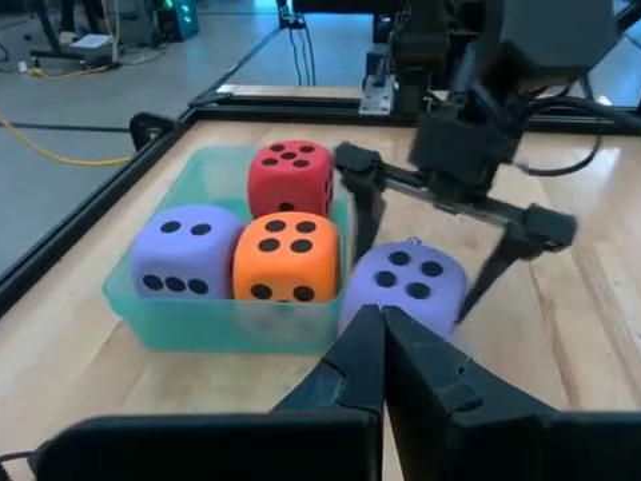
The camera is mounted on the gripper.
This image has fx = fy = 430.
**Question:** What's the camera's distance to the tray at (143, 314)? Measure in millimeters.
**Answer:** 341 millimeters

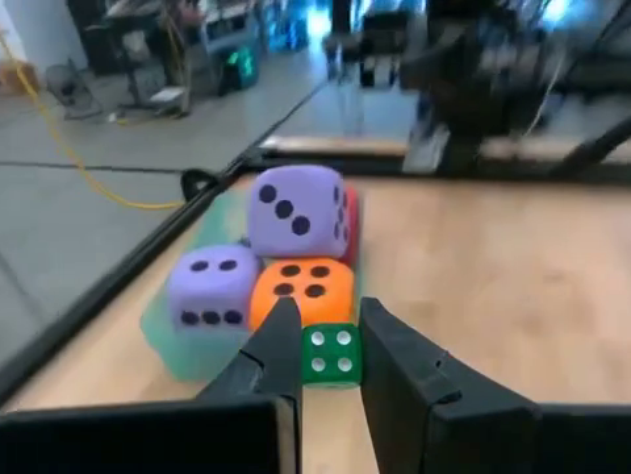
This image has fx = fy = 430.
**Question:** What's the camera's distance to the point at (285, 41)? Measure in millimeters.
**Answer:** 5179 millimeters

